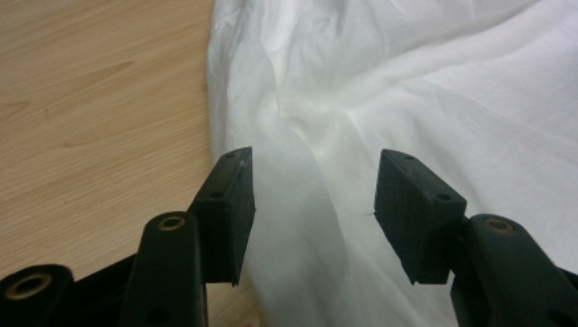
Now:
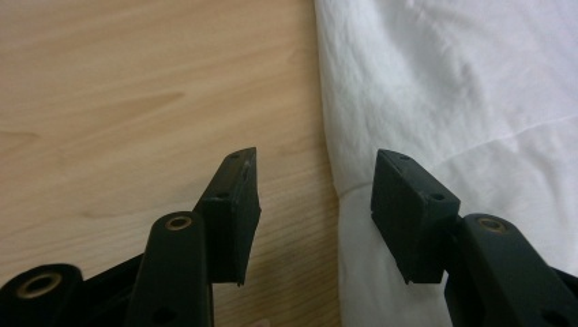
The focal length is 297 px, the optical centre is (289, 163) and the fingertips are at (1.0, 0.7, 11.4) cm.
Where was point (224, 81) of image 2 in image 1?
[163, 48]
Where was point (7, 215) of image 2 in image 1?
[10, 153]
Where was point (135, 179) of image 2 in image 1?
[100, 119]
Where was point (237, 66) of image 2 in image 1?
[173, 37]
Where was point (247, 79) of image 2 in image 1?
[180, 45]
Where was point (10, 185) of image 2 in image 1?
[11, 135]
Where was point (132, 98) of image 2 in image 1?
[96, 69]
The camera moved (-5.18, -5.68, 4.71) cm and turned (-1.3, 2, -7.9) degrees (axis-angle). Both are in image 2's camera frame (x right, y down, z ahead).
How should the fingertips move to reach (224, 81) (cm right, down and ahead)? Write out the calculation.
Same point in image 1: (163, 48)
Lens distortion: small
With the camera's turn undone = (163, 48) rotated by (1.3, -2, 7.9) degrees = (167, 21)
Disparity in y = 21 - 81 = -60 px
Pixels from centre = 21 - 163 = -142 px
Depth = (focal length * move down - pixels from centre * move ahead) / disparity = (297 * (-5.68) - (-142) * 4.71) / (-60) = (-1686.96 - (-668.82)) / (-60) = -1018.14 / (-60) = 17.0 cm
Right of the camera = (x - centre x) * depth / focal length = (224 - 289) * 17.0 / 297 = -3.7 cm
Down from the camera = (y - centre y) * depth / focal length = (81 - 163) * 17.0 / 297 = -4.7 cm
From the fingertips = (right, down, depth) - fingertips = (-3.7, -4.7, 17.0) - (1.0, 0.7, 11.4) = (-4.7, -5.4, 5.6) cm
Between the fingers? no
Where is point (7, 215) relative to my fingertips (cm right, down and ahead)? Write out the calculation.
Same point in image 1: (10, 153)
Lens distortion: small
With the camera's turn undone = (10, 153) rotated by (1.3, -2, 7.9) degrees = (-6, 105)
Disparity in y = 105 - 215 = -110 px
Pixels from centre = 105 - 163 = -58 px
Depth = (focal length * move down - pixels from centre * move ahead) / disparity = (297 * (-5.68) - (-58) * 4.71) / (-110) = (-1686.96 - (-273.18)) / (-110) = -1413.78 / (-110) = 12.9 cm
Right of the camera ≈ -12.4 cm
Down from the camera ≈ 2.3 cm
From the fingertips = (right, down, depth) - fingertips = (-12.4, 2.3, 12.9) - (1.0, 0.7, 11.4) = (-13.4, 1.6, 1.5) cm
Between the fingers? no
